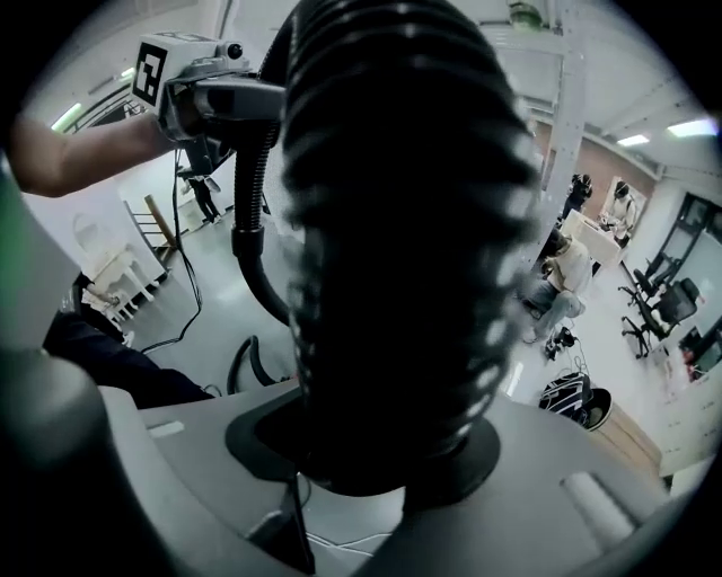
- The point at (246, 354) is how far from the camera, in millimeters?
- The depth is 893 millimeters.
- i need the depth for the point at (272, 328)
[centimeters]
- Maybe 99.1 centimeters.
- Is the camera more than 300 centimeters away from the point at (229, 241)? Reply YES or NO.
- NO
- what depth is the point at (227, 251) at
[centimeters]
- The point at (227, 251) sits about 186.7 centimeters away.
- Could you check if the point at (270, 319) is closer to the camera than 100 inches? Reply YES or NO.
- YES
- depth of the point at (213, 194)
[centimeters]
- It's about 302.5 centimeters away.
